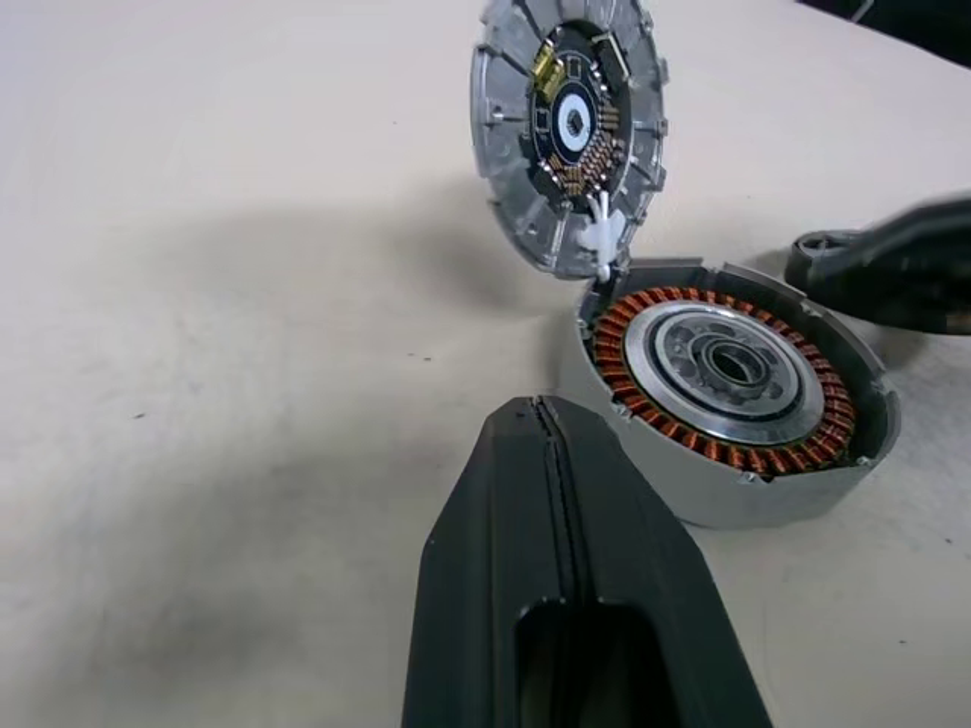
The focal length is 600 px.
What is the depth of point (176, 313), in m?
0.198
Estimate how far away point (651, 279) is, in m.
0.207
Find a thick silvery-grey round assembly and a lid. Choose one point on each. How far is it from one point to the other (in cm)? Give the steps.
Thick silvery-grey round assembly: pixel (747, 402), depth ≈ 16.8 cm
Lid: pixel (568, 72), depth ≈ 17.4 cm
Offset across the image ≈ 10.9 cm
Depth offset = 17.4 - 16.8 = 0.6 cm
Straight-line distance = √(offset across the image² + depth offset²) = √(10.9² + 0.6²) = 10.9 cm
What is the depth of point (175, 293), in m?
0.205
